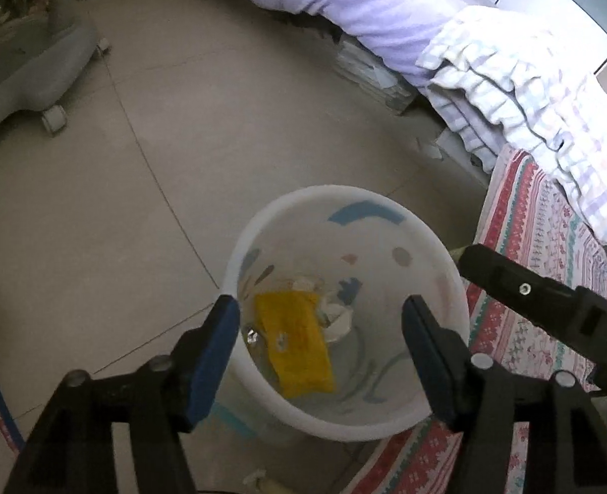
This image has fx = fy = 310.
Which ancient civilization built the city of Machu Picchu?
The Inca
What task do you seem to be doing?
I seem to be dropping a yellow wrapper into a bin or picking it out.
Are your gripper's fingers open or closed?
Open
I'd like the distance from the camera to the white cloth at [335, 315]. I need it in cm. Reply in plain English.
Estimated at 33.0 centimeters.
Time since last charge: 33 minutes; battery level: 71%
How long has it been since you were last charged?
33 minutes
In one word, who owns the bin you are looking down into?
Unknown
